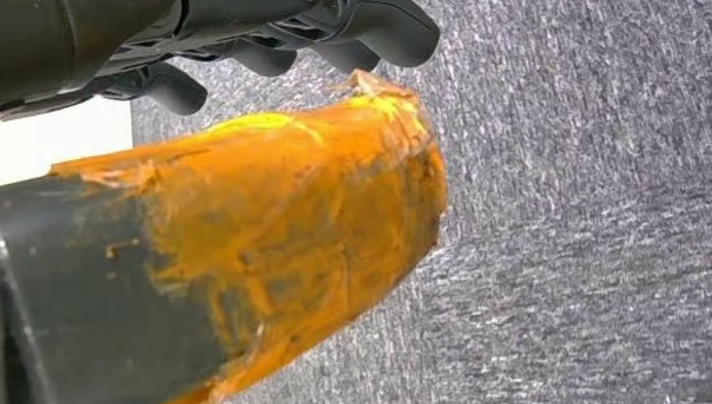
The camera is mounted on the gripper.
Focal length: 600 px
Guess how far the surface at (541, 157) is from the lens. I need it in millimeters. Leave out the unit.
594

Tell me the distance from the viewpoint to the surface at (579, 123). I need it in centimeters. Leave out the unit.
56.9

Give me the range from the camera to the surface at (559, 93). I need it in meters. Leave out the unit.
0.582

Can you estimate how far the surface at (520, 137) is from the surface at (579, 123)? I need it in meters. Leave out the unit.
0.058

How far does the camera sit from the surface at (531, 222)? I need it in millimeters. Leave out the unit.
601

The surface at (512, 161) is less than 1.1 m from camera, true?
yes

